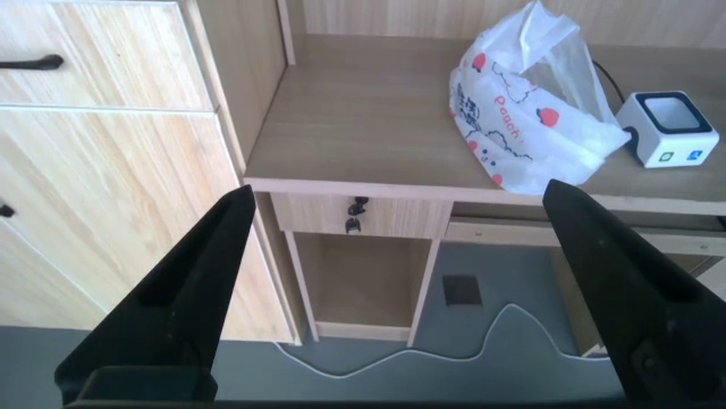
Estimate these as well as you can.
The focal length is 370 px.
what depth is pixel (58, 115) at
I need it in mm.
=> ~436mm
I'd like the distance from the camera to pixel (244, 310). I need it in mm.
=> ~794mm
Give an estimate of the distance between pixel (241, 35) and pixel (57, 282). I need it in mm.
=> ~644mm
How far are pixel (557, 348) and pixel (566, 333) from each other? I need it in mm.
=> ~53mm
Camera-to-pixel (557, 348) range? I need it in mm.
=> ~983mm
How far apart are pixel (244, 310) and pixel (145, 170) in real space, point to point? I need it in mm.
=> ~398mm
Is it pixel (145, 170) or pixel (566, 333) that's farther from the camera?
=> Pixel (566, 333)
